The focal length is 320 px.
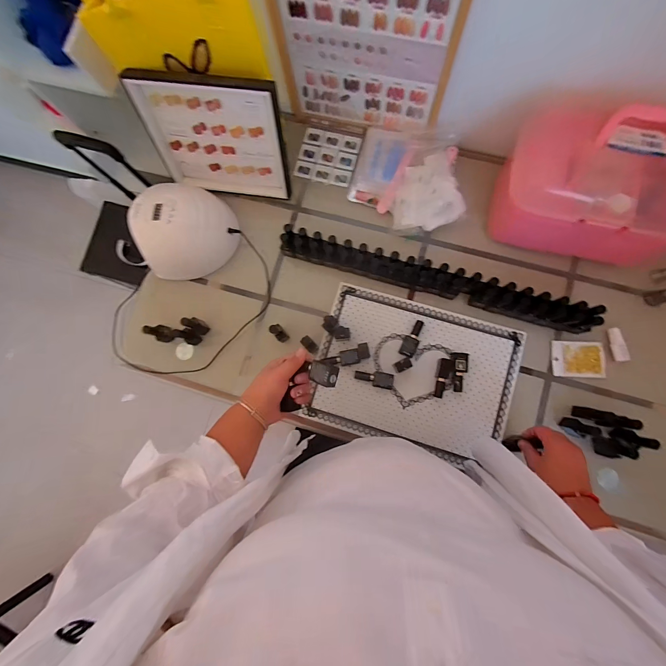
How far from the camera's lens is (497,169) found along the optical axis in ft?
2.279

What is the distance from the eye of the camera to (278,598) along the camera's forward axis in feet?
0.592

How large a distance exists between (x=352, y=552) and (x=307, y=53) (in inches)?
30.88

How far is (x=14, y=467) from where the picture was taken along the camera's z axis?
1.247 m

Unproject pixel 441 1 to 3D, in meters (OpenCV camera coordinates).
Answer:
(0.159, -0.484, 0.463)

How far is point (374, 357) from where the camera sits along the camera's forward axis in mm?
665

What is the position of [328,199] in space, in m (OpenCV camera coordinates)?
(-0.010, -0.305, 0.727)

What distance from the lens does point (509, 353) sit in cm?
64.1

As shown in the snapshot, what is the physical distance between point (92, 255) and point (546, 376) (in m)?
1.280

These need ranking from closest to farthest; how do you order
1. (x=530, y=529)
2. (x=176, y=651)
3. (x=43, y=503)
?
(x=176, y=651)
(x=530, y=529)
(x=43, y=503)

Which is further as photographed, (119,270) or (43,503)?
(43,503)

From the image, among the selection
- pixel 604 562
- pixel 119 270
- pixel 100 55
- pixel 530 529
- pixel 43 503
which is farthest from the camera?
pixel 43 503

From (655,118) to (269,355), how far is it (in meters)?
0.755

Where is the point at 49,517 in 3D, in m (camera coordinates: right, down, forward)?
(-1.157, 0.752, 1.296)

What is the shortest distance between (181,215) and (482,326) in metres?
0.649

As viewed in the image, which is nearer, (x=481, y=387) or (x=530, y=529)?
(x=530, y=529)

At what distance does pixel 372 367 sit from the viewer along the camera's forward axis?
0.664 metres

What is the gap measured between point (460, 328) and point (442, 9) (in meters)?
0.518

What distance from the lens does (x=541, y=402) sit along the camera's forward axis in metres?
0.626

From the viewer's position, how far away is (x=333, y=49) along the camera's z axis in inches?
22.80

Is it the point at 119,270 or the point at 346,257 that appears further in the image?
the point at 119,270

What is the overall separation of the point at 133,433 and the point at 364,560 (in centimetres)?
160.9

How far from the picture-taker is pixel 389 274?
0.637m
